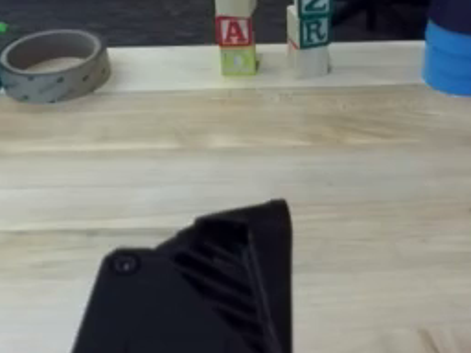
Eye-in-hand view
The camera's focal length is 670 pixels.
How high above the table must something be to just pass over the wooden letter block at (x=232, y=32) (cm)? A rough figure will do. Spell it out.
five centimetres
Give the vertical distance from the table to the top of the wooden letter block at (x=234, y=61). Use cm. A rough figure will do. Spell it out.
two centimetres
